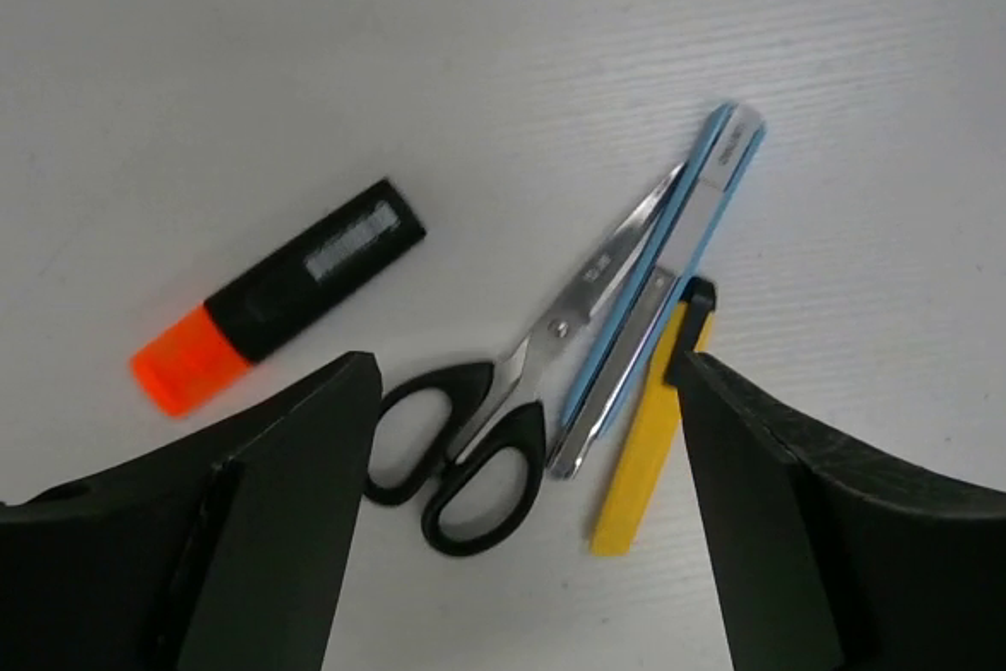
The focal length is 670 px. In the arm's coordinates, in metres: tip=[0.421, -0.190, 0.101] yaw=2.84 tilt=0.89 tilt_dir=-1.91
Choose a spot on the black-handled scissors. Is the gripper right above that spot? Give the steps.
Black-handled scissors: pixel (497, 409)
Where the gripper would land: (524, 340)
Offset right in the image ~ -0.010 m
Offset up in the image ~ -0.023 m
Image right, in the arm's axes = (cos(yaw), sin(yaw)) = (cos(2.84), sin(2.84)) = (-0.955, 0.297)
Image up, in the arm's axes = (-sin(yaw), cos(yaw)) = (-0.297, -0.955)
Move = offset right * image right + offset up * image up = -0.010 * (-0.955, 0.297) + (-0.023) * (-0.297, -0.955) = (0.016, 0.019) m
Target = tip + move = (0.421, -0.190) + (0.016, 0.019) = (0.437, -0.171) m
Length of the move = sqrt(0.016**2 + 0.019**2) = 0.025 m
Lined up (within 0.02 m)? 0.025 >= 0.02, so no
